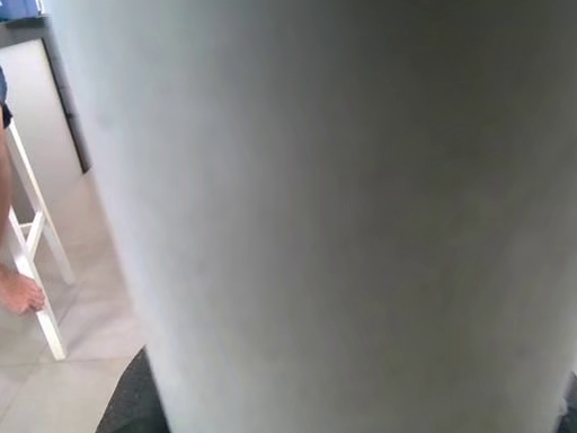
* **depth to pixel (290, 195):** 4.8 cm
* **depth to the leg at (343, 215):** 4.8 cm
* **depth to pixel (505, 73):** 4.4 cm
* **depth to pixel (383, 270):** 5.0 cm
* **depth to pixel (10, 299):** 102.0 cm
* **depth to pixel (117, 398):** 6.9 cm
